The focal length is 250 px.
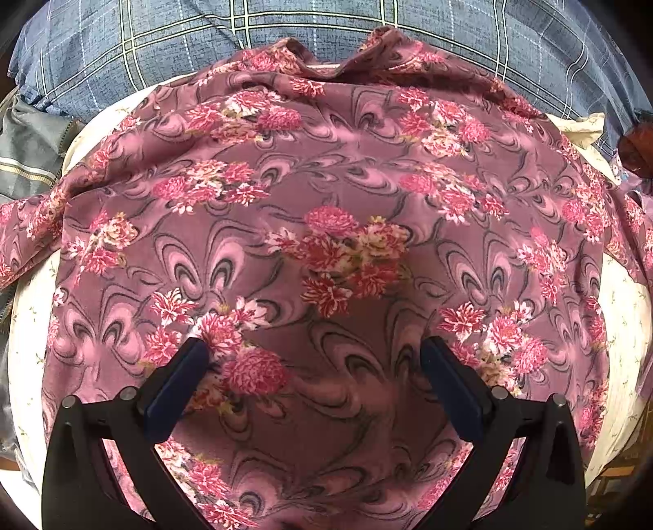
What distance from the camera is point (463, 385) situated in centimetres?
6.9

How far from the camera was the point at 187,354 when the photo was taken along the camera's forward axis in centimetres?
9.0

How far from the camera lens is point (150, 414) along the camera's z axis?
0.06 metres

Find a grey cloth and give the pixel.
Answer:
(29,159)

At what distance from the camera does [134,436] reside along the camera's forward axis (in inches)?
1.70

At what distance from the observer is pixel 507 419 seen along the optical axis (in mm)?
47

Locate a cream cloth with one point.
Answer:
[625, 310]

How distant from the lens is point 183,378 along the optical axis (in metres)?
0.08

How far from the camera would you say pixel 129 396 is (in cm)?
5.9

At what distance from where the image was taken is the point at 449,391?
0.08m
